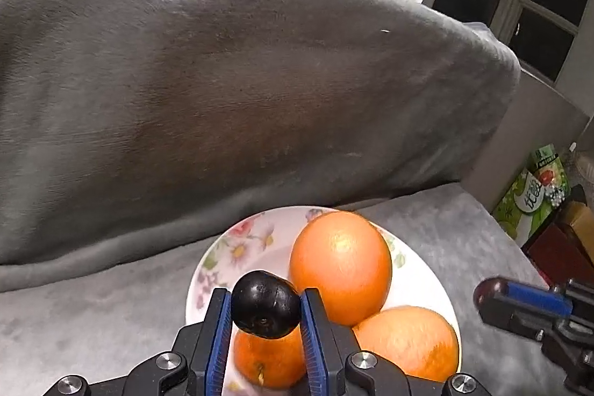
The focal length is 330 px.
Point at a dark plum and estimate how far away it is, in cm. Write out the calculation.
Position in the image: (266, 305)
Endpoints: (231, 305), (300, 305)
Size in pixels = 300 − 231 = 69 px
Real size ≈ 2.4 cm
Depth = focal length × real size ÷ size in pixels = 330 × 2.4 ÷ 69 = 11.5 cm
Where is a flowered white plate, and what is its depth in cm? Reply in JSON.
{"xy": [219, 254], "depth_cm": 20.2}
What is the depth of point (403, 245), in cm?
24.0
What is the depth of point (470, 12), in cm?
118.4
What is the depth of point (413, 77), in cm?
23.0
